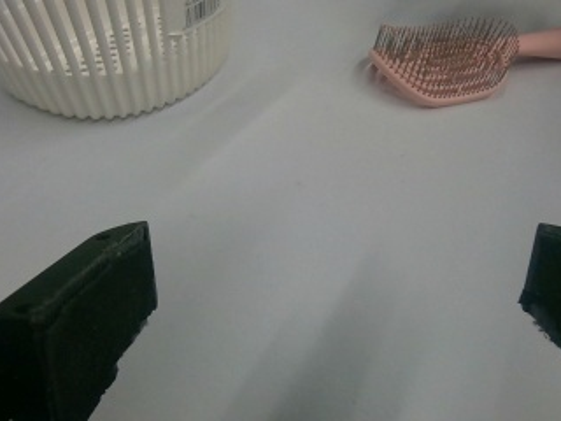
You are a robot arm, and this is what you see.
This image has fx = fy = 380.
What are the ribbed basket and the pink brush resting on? A pale, plain surface
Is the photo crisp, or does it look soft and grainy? It looks soft and a little grainy.
From the camera's point of view, how much farther is pixel 213,95 than pixel 97,285? Reply in plain English. From the viewpoint, pixel 213,95 is farther than pixel 97,285 by approximately 18.2 cm.
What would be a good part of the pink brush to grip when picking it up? Its handle
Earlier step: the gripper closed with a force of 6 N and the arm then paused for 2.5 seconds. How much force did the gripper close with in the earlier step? The gripper closed with a force of 6 N.
For my depth test, please say which of pixel 97,213 and the brush @ 449,57 is the farther object. Reply in plain English. Of the pair pixel 97,213 and the brush @ 449,57, the one farther out is the brush @ 449,57.
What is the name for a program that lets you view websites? A web browser
